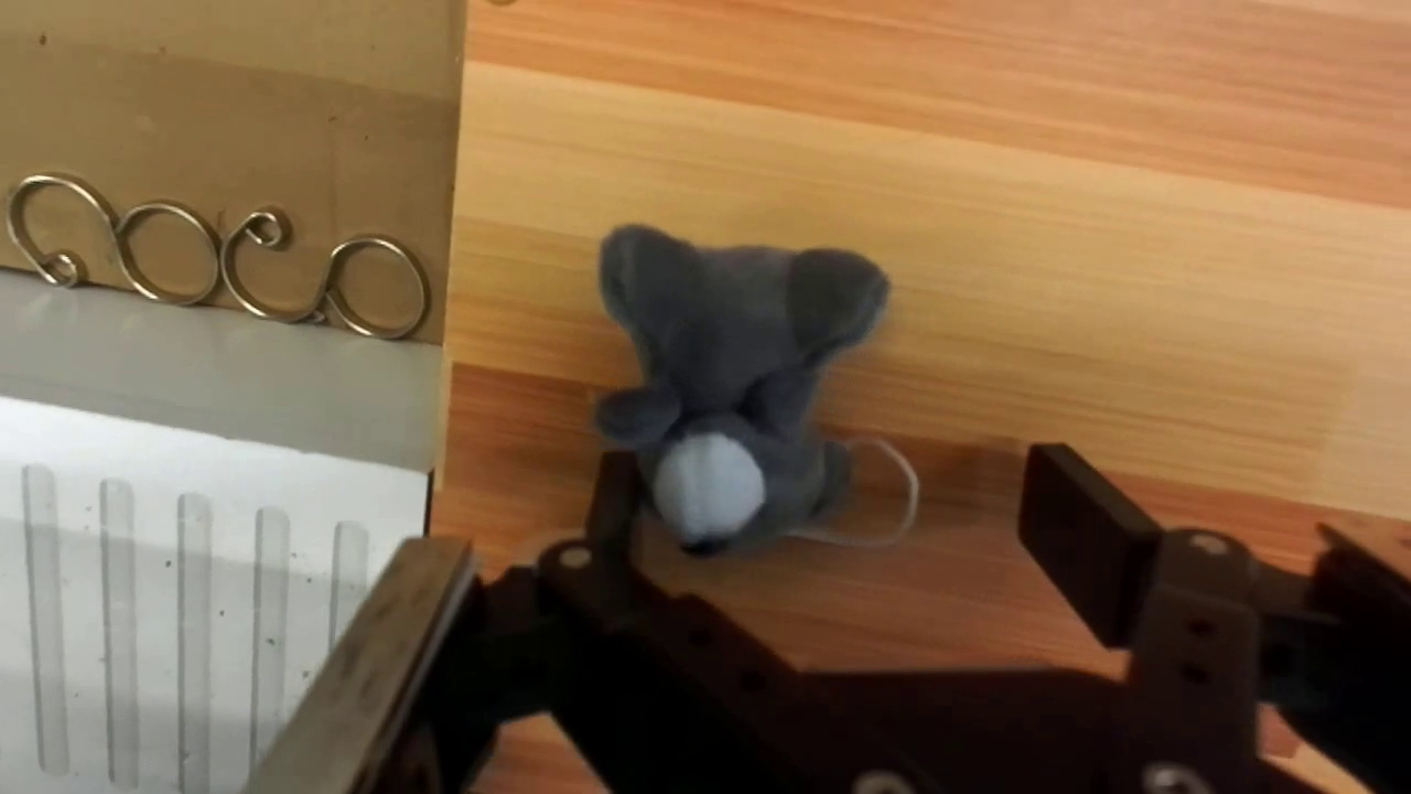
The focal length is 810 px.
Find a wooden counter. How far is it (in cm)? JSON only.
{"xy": [1102, 276], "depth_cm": 15.7}
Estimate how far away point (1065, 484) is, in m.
0.147
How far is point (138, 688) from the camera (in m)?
0.206
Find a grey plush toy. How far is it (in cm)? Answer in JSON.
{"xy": [733, 332], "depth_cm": 14.1}
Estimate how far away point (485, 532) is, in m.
0.183
